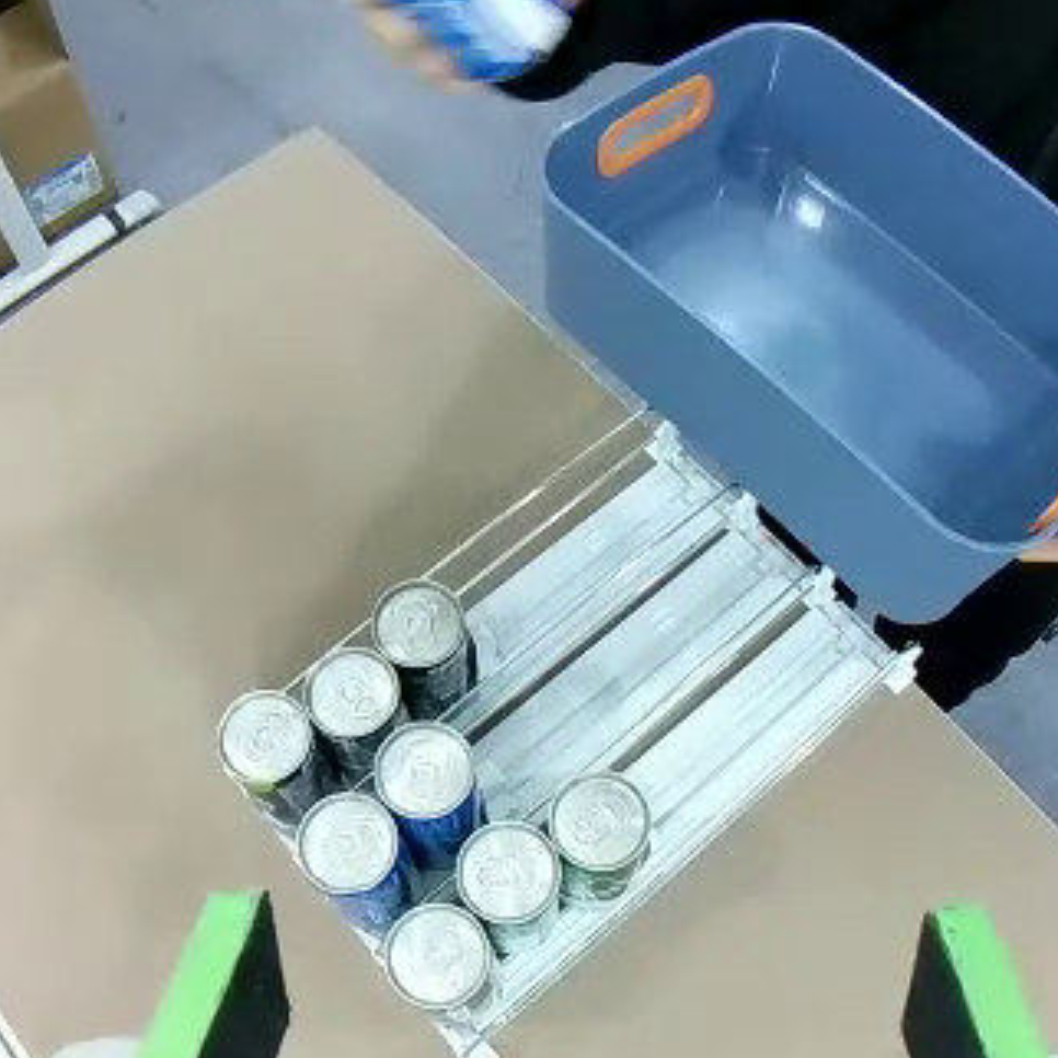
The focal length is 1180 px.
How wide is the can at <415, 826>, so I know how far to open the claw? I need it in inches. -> 1.8
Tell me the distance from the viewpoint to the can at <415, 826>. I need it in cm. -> 58.8
